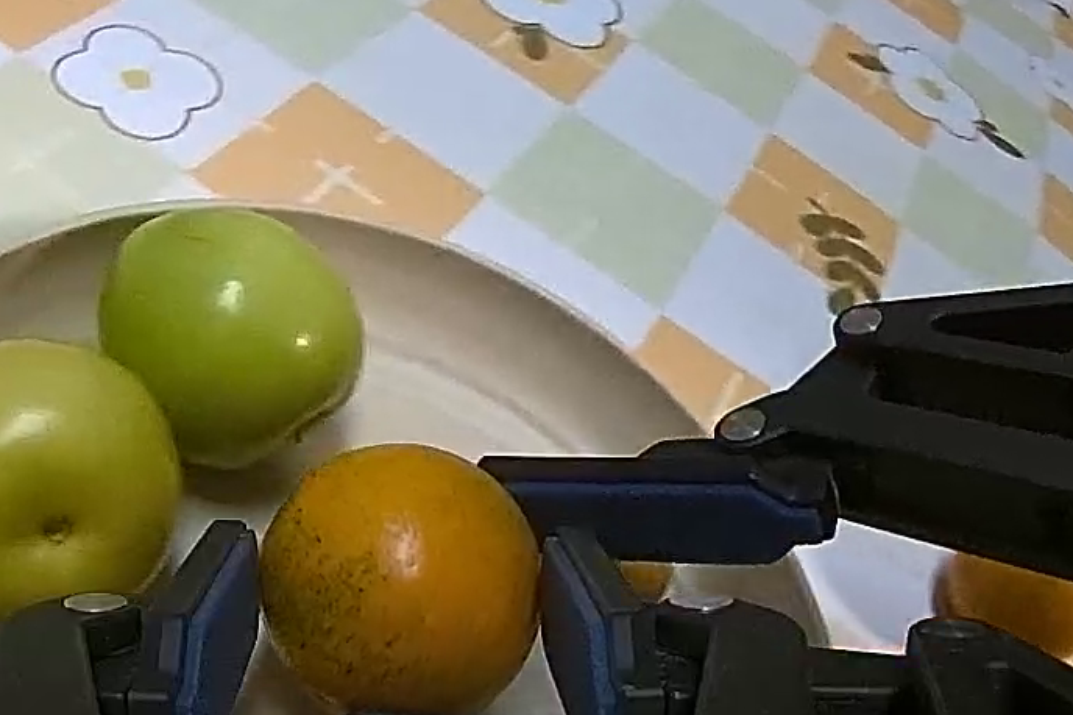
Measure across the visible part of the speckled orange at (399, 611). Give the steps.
Physical size ≈ 3.9 cm
Opposite edges: (396, 712), (405, 444)
Apparent size = √((405 - 396)² + (712 - 444)²) = 268 px
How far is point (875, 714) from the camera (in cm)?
9.4
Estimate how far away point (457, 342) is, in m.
0.246
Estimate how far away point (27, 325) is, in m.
0.208
